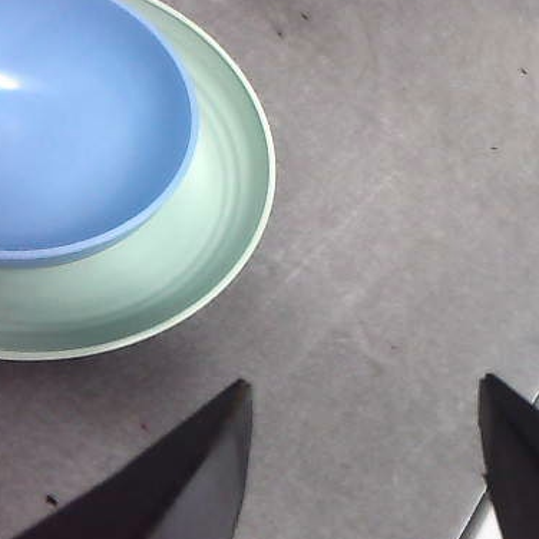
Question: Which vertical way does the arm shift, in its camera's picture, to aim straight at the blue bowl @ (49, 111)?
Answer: up

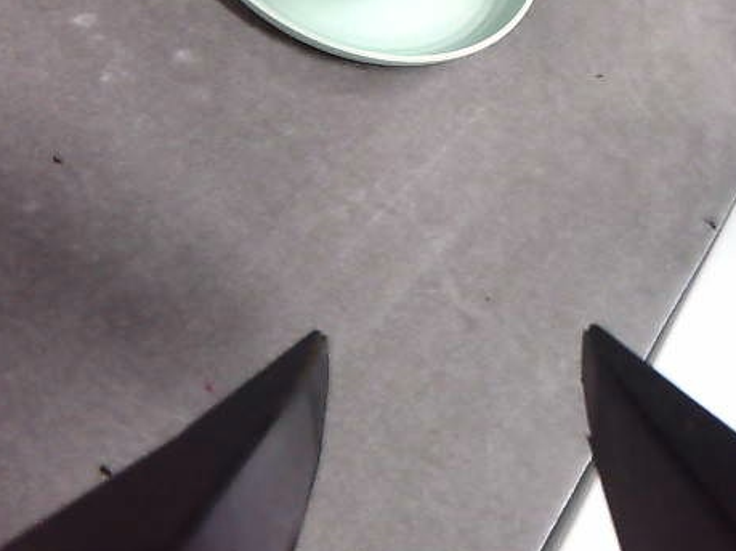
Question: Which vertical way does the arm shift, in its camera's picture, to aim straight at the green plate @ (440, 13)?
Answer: up

